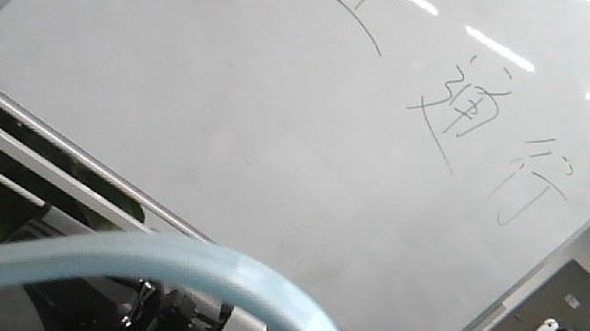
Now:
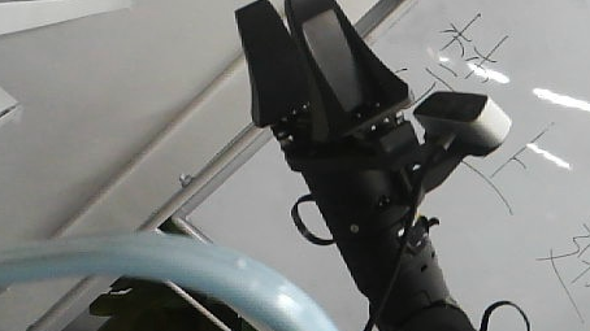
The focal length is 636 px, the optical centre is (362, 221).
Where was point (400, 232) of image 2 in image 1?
moved
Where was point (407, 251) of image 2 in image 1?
moved
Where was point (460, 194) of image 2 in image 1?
[320, 29]
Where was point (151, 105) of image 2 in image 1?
out of view
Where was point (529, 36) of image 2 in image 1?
out of view
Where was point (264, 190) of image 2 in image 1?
[64, 21]
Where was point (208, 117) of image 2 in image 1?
out of view
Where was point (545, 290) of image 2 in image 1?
[414, 141]
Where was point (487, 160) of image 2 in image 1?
out of view
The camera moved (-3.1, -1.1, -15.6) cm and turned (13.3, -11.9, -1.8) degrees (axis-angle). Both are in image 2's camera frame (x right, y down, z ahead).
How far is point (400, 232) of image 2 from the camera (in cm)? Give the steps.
Match in image 1: it moved, so can't triangulate
Estimated depth ≈ 40.5 cm
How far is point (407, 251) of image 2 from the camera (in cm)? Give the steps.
Match in image 1: it moved, so can't triangulate
Estimated depth ≈ 40.9 cm
